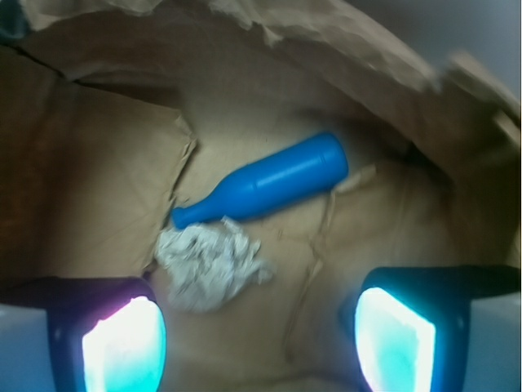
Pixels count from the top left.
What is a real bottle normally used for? A bottle is normally used to hold and pour liquids.
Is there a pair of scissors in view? No, there isn't.
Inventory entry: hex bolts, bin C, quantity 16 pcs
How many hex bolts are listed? The entry lists 16 pieces.
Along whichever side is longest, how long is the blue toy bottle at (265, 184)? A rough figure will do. 11 cm.
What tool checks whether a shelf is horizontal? A spirit level
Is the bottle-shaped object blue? Yes, it's blue.
